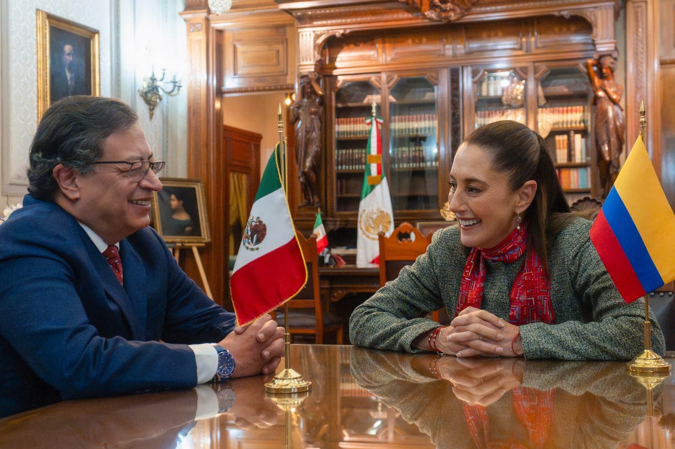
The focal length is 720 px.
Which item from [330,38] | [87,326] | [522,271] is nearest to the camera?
[87,326]

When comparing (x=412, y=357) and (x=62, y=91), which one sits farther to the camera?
(x=62, y=91)

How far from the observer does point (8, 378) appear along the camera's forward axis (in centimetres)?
136

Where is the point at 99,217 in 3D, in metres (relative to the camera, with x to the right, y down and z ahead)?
(-0.50, -0.02, 1.51)

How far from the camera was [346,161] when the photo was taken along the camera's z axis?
6531 millimetres

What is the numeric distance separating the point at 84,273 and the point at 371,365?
627 mm

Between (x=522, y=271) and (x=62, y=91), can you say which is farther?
(x=62, y=91)

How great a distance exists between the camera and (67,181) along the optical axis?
4.94 feet

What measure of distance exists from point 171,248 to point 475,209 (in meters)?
5.11

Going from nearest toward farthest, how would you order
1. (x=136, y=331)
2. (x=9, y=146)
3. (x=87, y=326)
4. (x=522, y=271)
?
(x=87, y=326) → (x=136, y=331) → (x=522, y=271) → (x=9, y=146)

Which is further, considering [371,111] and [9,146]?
[371,111]

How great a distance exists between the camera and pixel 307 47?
6437 mm

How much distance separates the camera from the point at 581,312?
70.5 inches

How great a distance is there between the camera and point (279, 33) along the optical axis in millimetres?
6959

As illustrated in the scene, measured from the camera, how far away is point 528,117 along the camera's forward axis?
6.13 metres

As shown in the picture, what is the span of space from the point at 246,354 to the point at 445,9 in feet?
16.9

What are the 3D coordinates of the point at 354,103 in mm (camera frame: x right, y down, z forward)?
(152, -1111, 6573)

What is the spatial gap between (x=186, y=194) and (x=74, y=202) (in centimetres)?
522

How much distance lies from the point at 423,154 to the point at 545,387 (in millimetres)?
5194

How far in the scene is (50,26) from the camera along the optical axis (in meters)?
5.52

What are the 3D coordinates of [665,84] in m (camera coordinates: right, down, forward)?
(2.78, -1.19, 6.09)

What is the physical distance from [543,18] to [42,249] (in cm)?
561

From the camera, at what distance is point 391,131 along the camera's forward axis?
647cm
